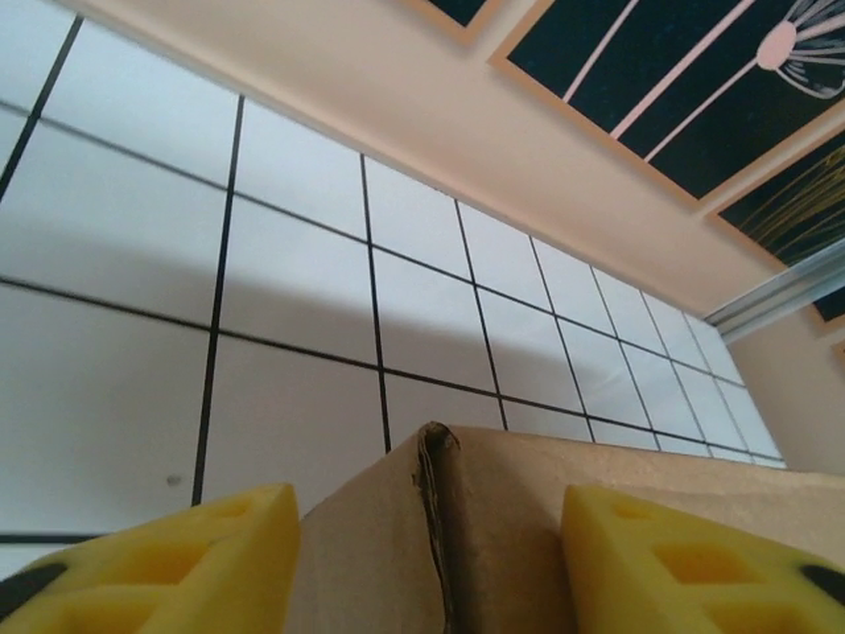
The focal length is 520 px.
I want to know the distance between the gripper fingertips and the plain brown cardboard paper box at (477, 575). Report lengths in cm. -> Close to 1.7 centimeters.
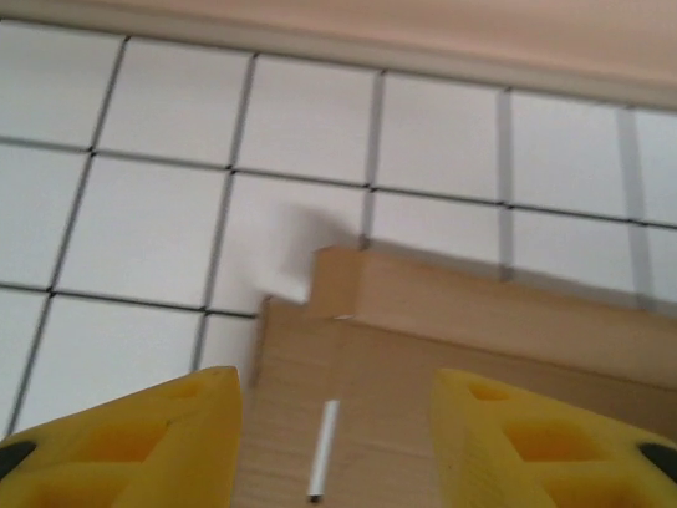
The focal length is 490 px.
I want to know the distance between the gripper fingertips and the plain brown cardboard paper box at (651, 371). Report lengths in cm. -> Close to 32.3 centimeters.
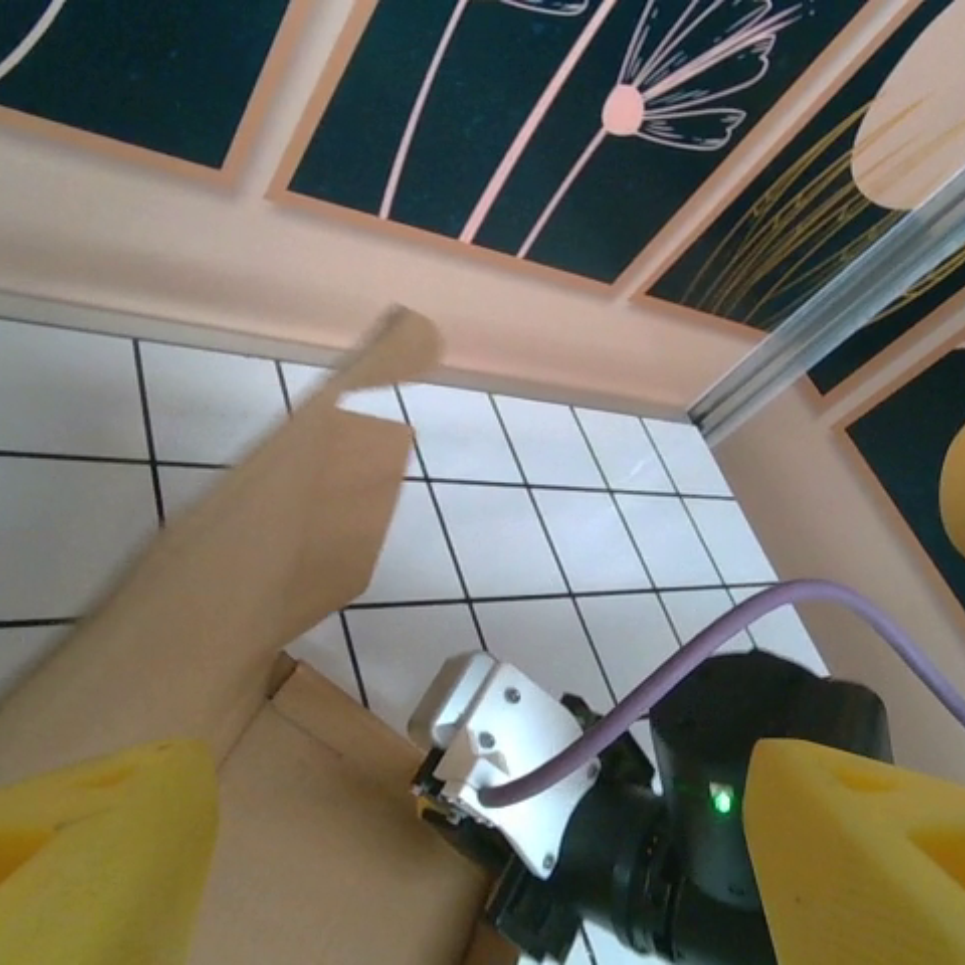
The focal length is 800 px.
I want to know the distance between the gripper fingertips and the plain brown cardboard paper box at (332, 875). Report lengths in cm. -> Close to 34.1 centimeters.
